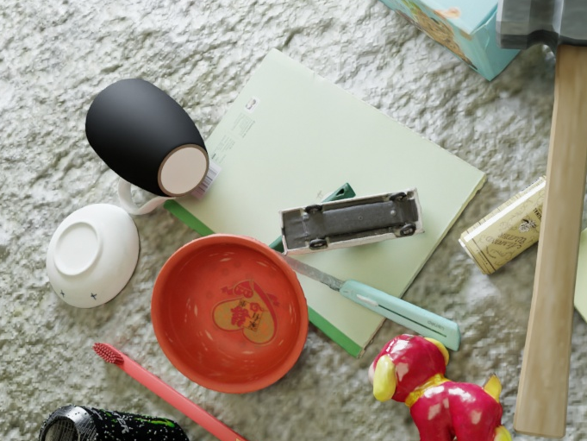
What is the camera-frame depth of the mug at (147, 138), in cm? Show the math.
Edges: (116, 81), (176, 197)
Actual span across the view: about 11.8 cm
Span in pixels = sqrt((176 - 116)^2 + (197 - 81)^2) = 131 px
Focal length: about 790 px
Distance = focal length * actual span / span in pixels = 790 * 11.8 / 131 = 71.2 cm
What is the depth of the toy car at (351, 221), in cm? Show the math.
Edges: (281, 233), (420, 211)
Actual span across the view: about 11.2 cm
Span in pixels = sqrt((420 - 281)^2 + (233 - 211)^2) = 141 px
Distance = focal length * actual span / span in pixels = 790 * 11.2 / 141 = 62.8 cm
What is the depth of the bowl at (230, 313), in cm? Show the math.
Edges: (233, 234), (233, 394)
Actual span across the view: about 13.0 cm
Span in pixels = 394 - 234 = 160 px
Distance = focal length * actual span / span in pixels = 790 * 13.0 / 160 = 64.2 cm
